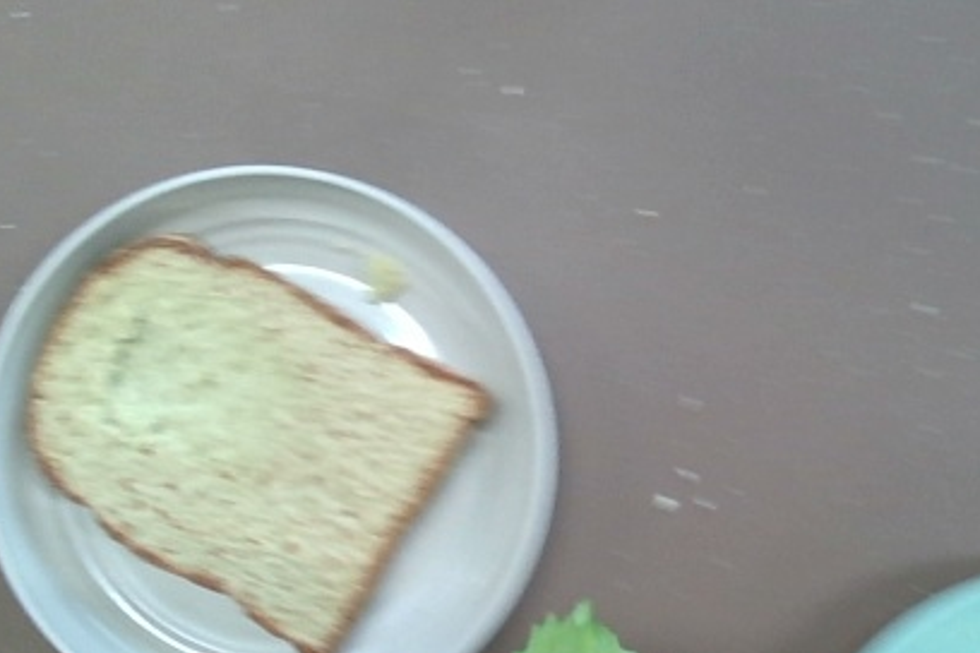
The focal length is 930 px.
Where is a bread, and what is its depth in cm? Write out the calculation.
Location: (241, 433)
Edge pixels: (60, 313), (404, 529)
Span in the image = sqrt((404 - 60)**2 + (529 - 313)**2) = 406 px
True span ~ 14.0 cm
Distance from the camera = focal length * true span / span in the image = 930 * 14.0 / 406 = 32.1 cm
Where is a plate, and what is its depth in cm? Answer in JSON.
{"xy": [159, 639], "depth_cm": 33.0}
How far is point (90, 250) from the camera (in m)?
0.32
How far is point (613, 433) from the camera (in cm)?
34.7
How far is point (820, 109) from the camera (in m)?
0.34
